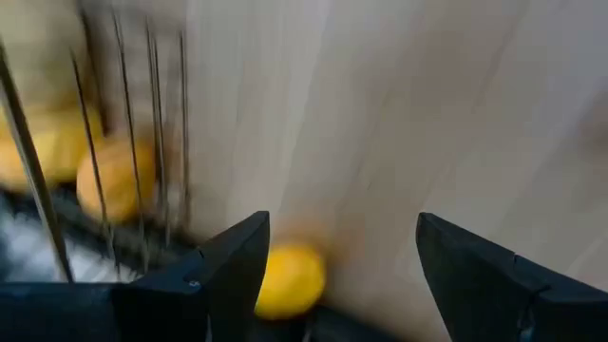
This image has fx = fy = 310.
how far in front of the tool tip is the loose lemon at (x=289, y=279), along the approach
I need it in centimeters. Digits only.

9.3

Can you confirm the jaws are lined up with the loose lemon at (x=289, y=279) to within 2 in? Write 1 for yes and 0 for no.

0

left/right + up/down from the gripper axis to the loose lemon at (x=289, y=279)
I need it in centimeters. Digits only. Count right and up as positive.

(-2.4, -9.8)

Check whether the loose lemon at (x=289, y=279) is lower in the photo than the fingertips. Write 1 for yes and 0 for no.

1

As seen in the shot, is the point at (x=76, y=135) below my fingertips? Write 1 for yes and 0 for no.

0

